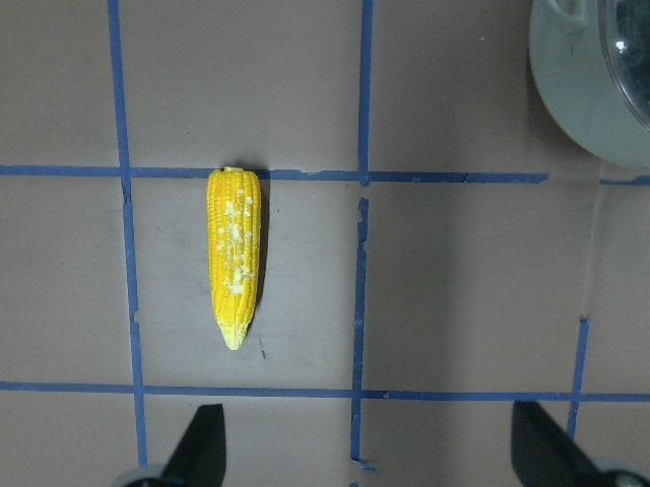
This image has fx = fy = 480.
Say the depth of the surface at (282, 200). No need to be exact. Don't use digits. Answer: Four hundred eighty-three millimetres
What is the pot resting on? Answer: The pot is on a grey surface marked with a grid of blue tape.
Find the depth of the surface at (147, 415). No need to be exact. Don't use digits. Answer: Five hundred thirty-six millimetres
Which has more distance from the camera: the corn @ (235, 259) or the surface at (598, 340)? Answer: The surface at (598, 340)
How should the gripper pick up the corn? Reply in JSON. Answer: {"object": "corn", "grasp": "close the fingers across its narrow width near the middle", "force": "gentle", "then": "lift straight up"}
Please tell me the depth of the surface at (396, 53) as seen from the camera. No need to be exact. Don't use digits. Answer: Four hundred fifty-one millimetres
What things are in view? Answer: A yellow ear of corn, part of a pale green pot with a glass lid, blue tape lines on a grey surface, and dark gripper fingers are in view.
